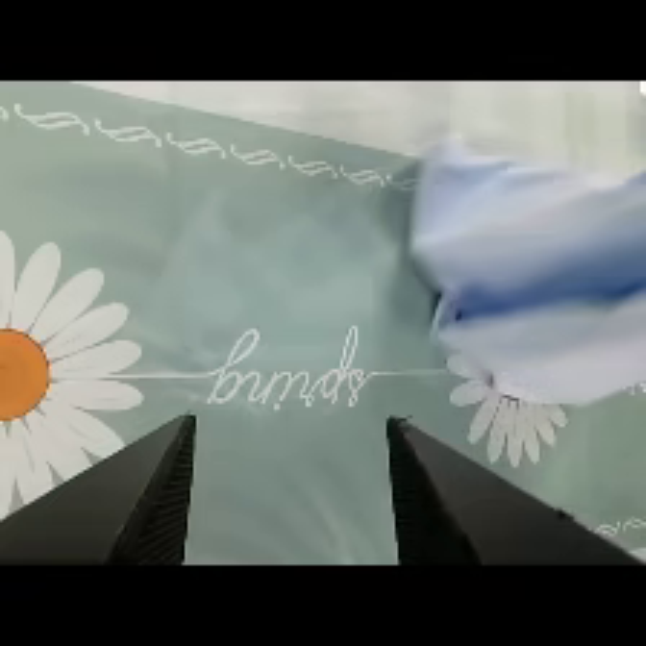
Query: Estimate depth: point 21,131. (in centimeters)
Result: Around 30.4 cm.
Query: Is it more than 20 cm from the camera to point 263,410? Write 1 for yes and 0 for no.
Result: 1
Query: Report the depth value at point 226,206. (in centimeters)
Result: Around 35.6 cm.
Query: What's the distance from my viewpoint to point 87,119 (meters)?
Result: Around 0.321 m.
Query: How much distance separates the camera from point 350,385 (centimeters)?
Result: Around 38.7 cm.
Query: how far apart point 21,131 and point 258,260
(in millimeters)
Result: Around 127 mm.
